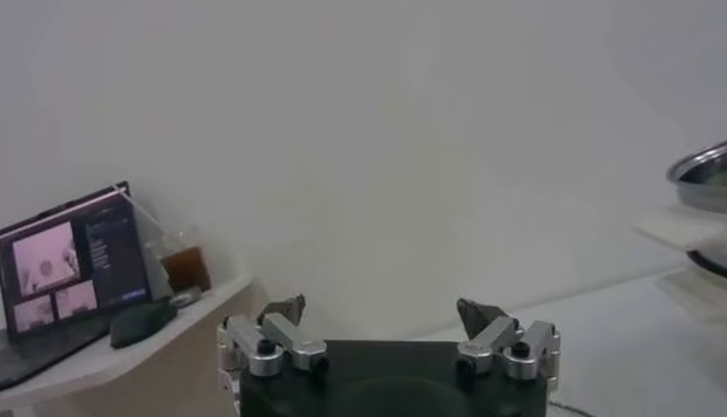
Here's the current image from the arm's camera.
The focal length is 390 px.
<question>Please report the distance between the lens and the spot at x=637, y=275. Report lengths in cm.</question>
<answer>It's 63.3 cm away.</answer>
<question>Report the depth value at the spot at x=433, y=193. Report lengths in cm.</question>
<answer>Roughly 67.6 cm.</answer>
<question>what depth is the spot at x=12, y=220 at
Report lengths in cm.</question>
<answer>The camera is 84.5 cm from the spot at x=12, y=220.</answer>
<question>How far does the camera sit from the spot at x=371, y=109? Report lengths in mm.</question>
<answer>I'd say 675 mm.</answer>
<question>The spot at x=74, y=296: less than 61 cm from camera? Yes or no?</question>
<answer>no</answer>
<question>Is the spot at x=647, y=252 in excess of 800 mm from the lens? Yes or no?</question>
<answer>no</answer>
